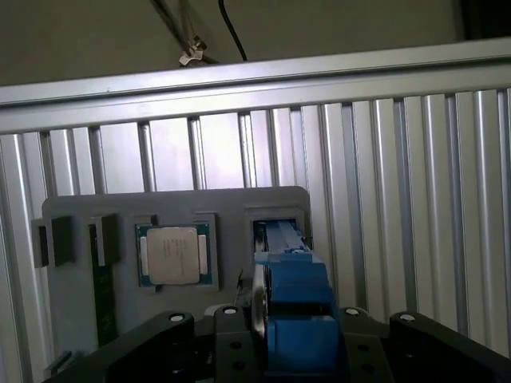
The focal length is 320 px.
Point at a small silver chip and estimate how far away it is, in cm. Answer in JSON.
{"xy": [172, 246], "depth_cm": 22.7}
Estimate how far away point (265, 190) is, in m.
0.240
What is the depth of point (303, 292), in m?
0.114
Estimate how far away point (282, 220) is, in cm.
22.4
